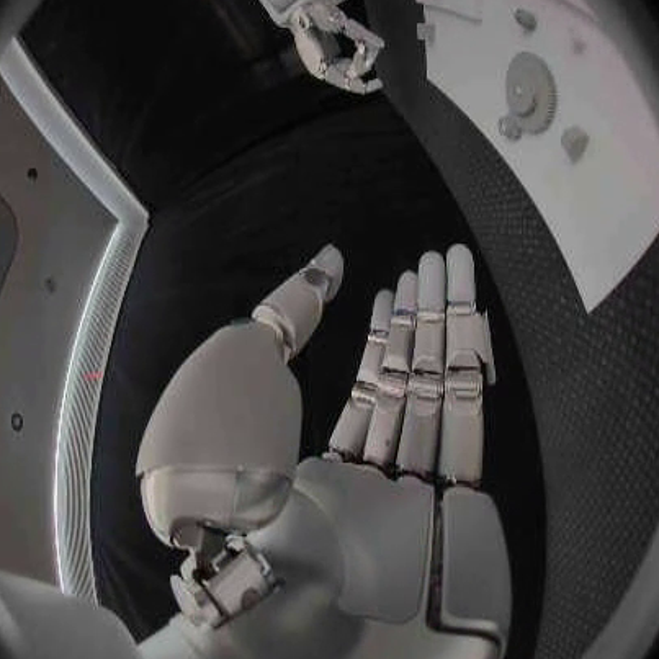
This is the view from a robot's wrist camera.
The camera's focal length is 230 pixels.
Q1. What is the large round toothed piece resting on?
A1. On the white surface

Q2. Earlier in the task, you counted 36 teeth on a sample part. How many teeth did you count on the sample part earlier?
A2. I counted 36 teeth on the sample part.

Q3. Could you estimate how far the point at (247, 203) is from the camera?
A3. 1116 mm

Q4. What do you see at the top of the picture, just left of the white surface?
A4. It is another robotic hand with its fingers curled.

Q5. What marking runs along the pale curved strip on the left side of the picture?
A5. The strip has a row of thin, closely spaced parallel lines.

